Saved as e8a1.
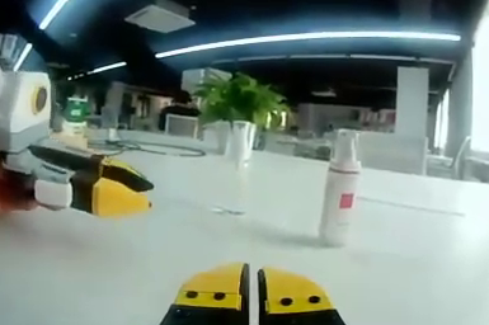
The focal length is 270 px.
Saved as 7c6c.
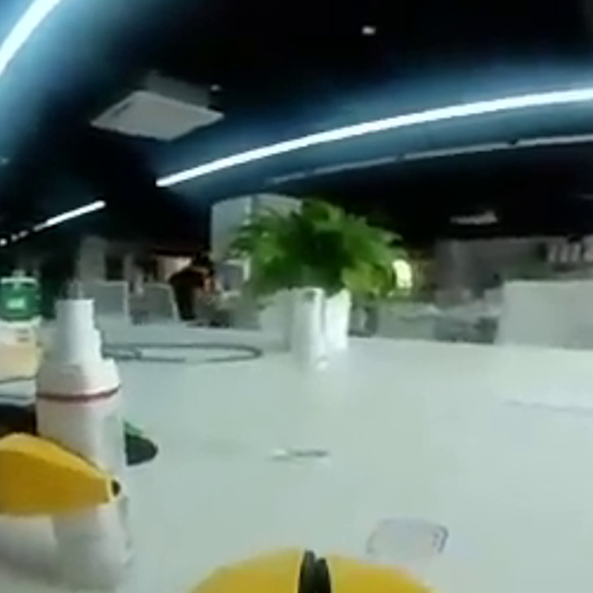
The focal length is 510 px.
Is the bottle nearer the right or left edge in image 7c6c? left
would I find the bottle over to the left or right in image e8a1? right
